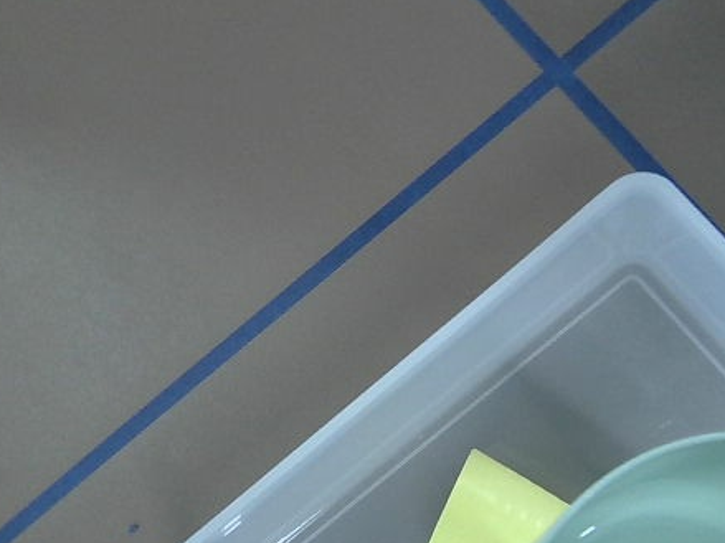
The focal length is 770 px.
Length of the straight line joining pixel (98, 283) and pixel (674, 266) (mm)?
Just about 304 mm.
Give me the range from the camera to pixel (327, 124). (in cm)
The camera is 41.3 cm from pixel (327, 124).
